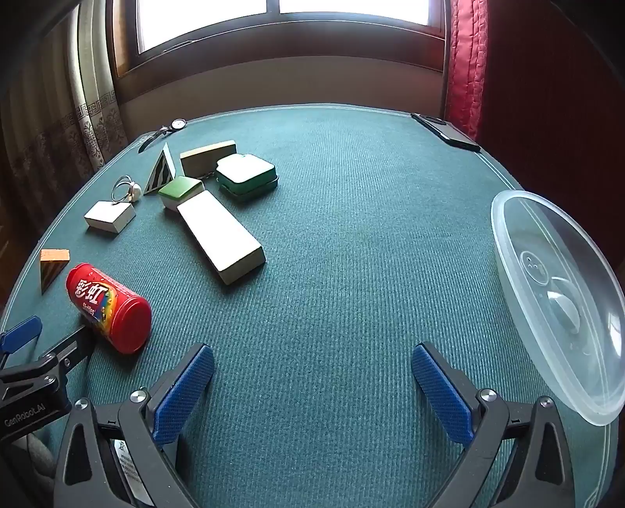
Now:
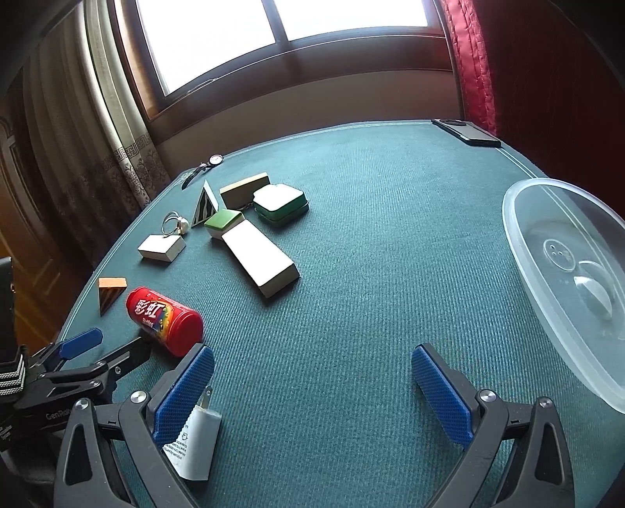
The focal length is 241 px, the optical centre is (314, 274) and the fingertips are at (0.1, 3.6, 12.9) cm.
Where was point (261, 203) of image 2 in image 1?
[225, 173]
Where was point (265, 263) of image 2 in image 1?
[227, 244]
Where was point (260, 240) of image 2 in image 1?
[223, 215]
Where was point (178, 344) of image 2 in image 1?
[123, 338]
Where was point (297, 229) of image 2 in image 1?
[263, 206]
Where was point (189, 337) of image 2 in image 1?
[136, 329]
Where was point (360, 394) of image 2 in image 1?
[339, 404]
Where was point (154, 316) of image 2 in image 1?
[96, 302]
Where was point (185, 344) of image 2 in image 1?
[131, 338]
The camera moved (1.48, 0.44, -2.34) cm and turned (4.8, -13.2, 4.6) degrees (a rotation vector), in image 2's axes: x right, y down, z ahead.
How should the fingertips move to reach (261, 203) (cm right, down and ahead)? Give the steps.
Match in image 1: (225, 173)
Lens distortion: too large to triangulate
Estimated depth ~ 23.2 cm
Right of the camera ~ -5.4 cm
Down from the camera ~ -7.3 cm
Offset = (right, down, depth) - fingertips = (-5.4, -7.3, 23.2) - (0.1, 3.6, 12.9) = (-5.5, -10.9, 10.3) cm
If I closed now, would that point be between the fingertips? no
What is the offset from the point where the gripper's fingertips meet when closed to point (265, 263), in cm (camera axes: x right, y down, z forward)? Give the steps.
Match in image 1: (227, 244)
Lens distortion: too large to triangulate
Estimated depth ~ 17.4 cm
Right of the camera = (x - centre x) * depth / focal length = (265 - 314) * 17.4 / 241 = -3.5 cm
Down from the camera = (y - centre y) * depth / focal length = (263 - 274) * 17.4 / 241 = -0.8 cm
Offset = (right, down, depth) - fingertips = (-3.5, -0.8, 17.4) - (0.1, 3.6, 12.9) = (-3.6, -4.4, 4.5) cm
If I closed now, would that point be between the fingertips? no
